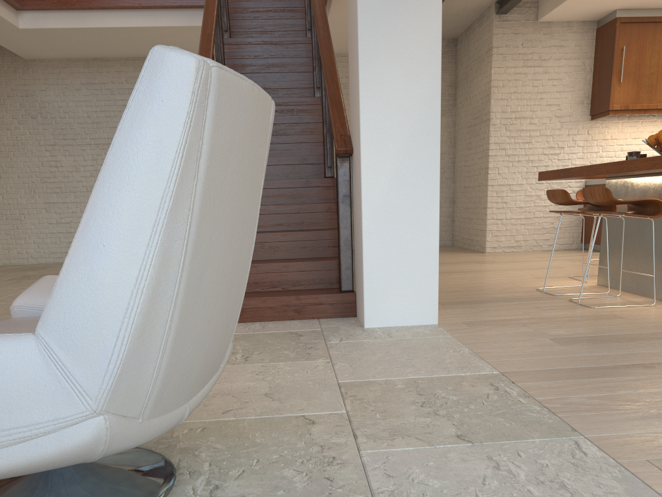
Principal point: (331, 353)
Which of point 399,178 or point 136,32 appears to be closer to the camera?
point 399,178

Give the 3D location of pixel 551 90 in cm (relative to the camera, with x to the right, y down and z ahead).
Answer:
(282, -336, 719)

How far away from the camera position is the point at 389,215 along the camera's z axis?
3202mm

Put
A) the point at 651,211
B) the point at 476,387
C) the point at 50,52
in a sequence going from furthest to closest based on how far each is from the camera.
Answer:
1. the point at 50,52
2. the point at 651,211
3. the point at 476,387

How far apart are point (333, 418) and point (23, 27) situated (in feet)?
23.7

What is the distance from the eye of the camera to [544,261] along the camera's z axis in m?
6.50

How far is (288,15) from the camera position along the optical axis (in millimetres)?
6337

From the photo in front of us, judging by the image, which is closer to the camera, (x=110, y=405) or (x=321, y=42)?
(x=110, y=405)

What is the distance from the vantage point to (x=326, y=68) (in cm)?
400

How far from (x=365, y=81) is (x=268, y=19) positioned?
4133 millimetres

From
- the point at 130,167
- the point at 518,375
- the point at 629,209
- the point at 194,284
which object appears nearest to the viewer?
the point at 130,167

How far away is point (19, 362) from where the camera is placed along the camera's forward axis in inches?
38.8

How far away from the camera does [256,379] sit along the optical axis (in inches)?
95.7

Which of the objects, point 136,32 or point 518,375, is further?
point 136,32

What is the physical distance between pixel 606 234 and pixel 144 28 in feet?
19.3

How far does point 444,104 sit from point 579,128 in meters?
2.14

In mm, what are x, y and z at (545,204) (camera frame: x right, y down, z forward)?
(2870, -2000, 7549)

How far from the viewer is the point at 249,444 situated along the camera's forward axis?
5.79ft

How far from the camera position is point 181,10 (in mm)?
6762

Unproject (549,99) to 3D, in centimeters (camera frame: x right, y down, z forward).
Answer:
(280, -325, 722)

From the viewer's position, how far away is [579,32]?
23.1ft

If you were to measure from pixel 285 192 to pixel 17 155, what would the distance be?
5.99 m

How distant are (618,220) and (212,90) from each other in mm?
4111
